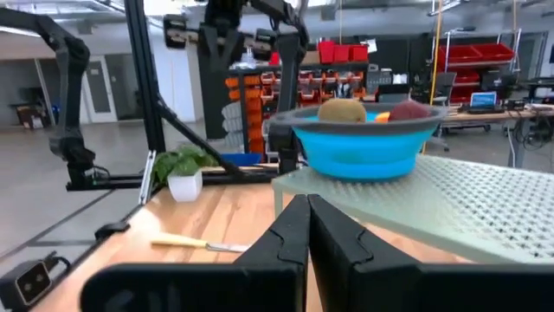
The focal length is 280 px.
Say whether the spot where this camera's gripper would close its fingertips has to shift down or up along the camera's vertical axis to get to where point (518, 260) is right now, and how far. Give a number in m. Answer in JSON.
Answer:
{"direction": "down", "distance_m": 0.053}

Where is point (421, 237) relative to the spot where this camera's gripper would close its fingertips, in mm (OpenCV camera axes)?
(112, 49, 130)

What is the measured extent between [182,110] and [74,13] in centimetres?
229.0

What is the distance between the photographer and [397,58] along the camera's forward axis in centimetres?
446.1

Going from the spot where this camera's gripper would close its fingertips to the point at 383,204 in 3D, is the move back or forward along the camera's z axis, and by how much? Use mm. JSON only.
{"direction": "forward", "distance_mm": 179}

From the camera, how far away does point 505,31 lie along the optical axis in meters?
4.505

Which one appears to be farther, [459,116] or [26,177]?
[26,177]

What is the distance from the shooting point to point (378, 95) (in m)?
2.234

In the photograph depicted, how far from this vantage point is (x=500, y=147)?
3.626m

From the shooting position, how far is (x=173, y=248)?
0.498 m

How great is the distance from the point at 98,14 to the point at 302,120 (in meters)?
5.740

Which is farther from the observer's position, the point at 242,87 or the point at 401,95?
the point at 242,87

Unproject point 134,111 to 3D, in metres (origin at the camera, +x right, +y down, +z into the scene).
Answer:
(-2.558, -0.819, 4.990)

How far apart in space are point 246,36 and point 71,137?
1.976 feet

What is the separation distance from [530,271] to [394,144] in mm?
285

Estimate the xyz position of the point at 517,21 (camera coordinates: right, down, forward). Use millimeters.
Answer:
(3795, -2160, 4438)

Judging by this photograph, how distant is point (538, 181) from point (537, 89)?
4.892 m

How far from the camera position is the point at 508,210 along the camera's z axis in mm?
262

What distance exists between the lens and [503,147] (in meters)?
3.620

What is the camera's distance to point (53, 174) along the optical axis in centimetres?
365.0

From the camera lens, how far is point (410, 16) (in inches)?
186.74

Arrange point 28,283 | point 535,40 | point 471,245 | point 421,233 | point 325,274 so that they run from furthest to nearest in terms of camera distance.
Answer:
point 535,40
point 28,283
point 421,233
point 471,245
point 325,274

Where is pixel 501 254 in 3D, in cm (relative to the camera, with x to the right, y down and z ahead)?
(16.0, 7.0, 20.0)

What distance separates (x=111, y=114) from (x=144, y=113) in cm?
507.5

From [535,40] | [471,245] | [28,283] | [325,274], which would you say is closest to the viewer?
[325,274]

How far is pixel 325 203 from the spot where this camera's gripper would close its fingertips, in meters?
0.014

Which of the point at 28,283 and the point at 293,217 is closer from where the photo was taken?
the point at 293,217
